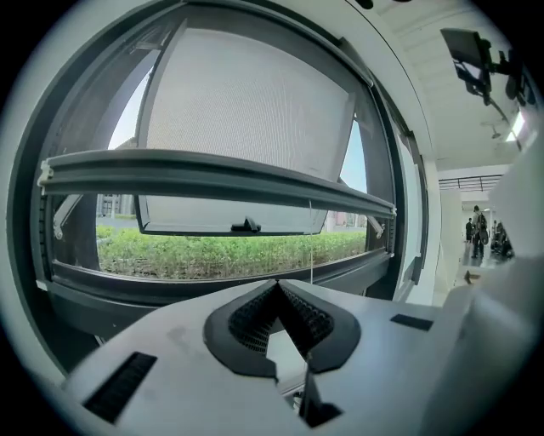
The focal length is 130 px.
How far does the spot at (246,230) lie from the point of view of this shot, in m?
0.482 m.

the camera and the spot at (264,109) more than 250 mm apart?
Yes.

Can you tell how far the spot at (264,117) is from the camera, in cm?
38.5 cm.

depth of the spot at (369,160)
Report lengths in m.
0.451 m.

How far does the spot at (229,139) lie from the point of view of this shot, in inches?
14.6 in.

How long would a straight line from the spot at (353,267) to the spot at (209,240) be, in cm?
107.1 cm.

